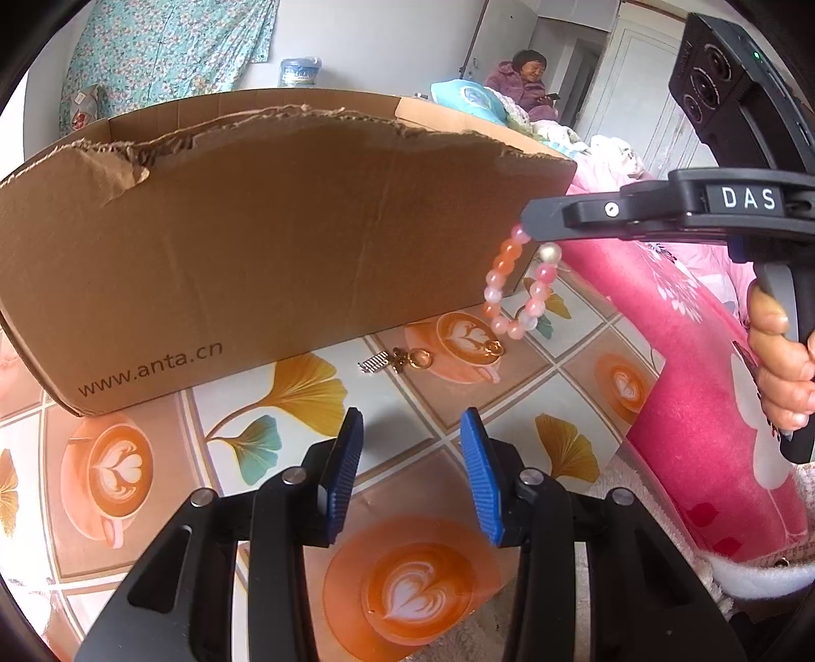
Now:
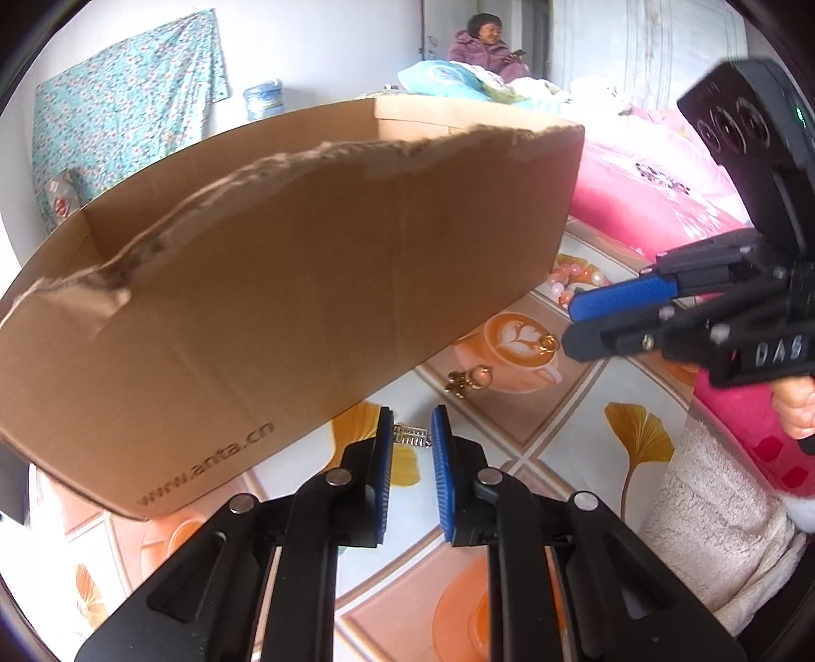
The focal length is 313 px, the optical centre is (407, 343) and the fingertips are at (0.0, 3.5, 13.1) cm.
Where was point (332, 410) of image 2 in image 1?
[278, 351]
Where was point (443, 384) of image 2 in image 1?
[385, 355]
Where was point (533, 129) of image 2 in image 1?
[525, 150]
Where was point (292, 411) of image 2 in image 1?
[242, 339]
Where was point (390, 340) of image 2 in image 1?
[346, 298]
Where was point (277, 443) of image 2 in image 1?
[220, 368]
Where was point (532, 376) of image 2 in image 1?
[471, 371]
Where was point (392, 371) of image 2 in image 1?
[341, 330]
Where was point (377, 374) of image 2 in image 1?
[326, 328]
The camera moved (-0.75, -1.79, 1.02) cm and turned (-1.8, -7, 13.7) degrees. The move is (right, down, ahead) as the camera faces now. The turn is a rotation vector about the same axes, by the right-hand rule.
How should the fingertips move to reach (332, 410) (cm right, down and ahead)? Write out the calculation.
Match in image 1: (278, 351)
Lens distortion: small
Corrected for the turn = (278, 351) rotated by (1.8, 7, -13.7) degrees = (325, 366)
Disparity in y = 366 - 410 = -44 px
Pixels from centre = 366 - 343 = 23 px
Depth = (focal length * move down - pixels from centre * move ahead) / disparity = (313 * (-1.79) - 23 * 1.02) / (-44) = (-560.27 - 23.46) / (-44) = -583.73 / (-44) = 13.3 cm
Right of the camera ≈ -3.3 cm
Down from the camera ≈ 3.0 cm
From the fingertips = (right, down, depth) - fingertips = (-3.3, 3.0, 13.3) - (0.0, 3.5, 13.1) = (-3.3, -0.5, 0.2) cm
Is that point where the fingertips would close? maybe
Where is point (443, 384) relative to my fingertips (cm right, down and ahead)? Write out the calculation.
Match in image 1: (385, 355)
Lens distortion: small
Corrected for the turn = (385, 355) rotated by (1.8, 7, -13.7) degrees = (425, 346)
Disparity in y = 346 - 384 = -38 px
Pixels from centre = 346 - 343 = 3 px
Depth = (focal length * move down - pixels from centre * move ahead) / disparity = (313 * (-1.79) - 3 * 1.02) / (-38) = (-560.27 - 3.06) / (-38) = -563.33 / (-38) = 14.8 cm
Right of the camera = (x - centre x) * depth / focal length = (443 - 407) * 14.8 / 313 = 1.7 cm
Down from the camera = (y - centre y) * depth / focal length = (384 - 343) * 14.8 / 313 = 1.9 cm
From the fingertips = (right, down, depth) - fingertips = (1.7, 1.9, 14.8) - (0.0, 3.5, 13.1) = (1.7, -1.6, 1.7) cm
Is that point where the fingertips would close? no
